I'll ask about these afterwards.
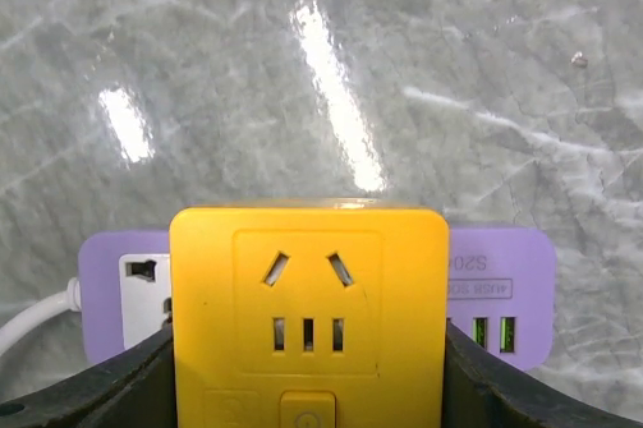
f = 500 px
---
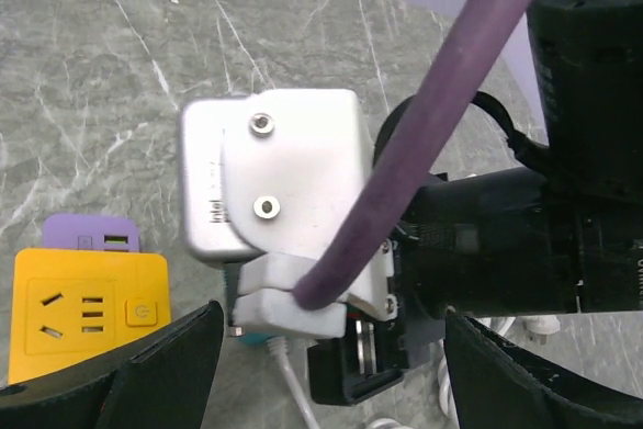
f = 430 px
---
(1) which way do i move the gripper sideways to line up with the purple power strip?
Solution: left
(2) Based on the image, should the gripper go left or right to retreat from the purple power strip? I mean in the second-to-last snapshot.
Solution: left
